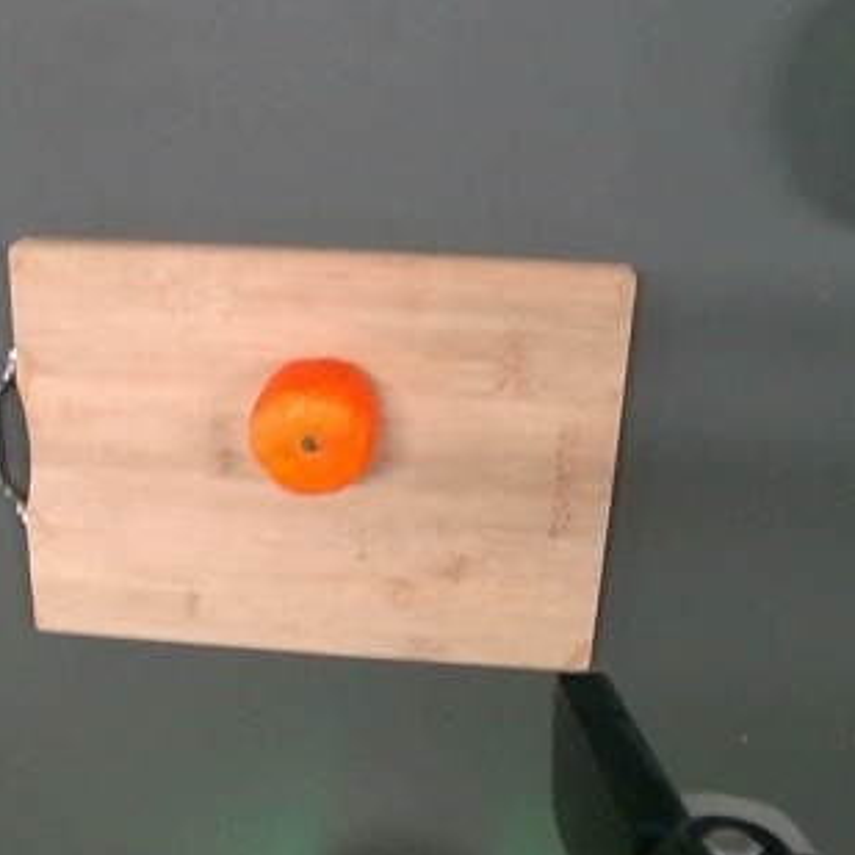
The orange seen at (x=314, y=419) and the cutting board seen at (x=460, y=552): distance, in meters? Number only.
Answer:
0.137
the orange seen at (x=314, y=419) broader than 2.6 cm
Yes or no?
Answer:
Yes
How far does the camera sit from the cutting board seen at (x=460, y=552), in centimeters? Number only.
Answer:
60.2
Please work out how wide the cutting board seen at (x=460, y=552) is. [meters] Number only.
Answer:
0.324
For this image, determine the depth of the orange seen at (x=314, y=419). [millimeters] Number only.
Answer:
528
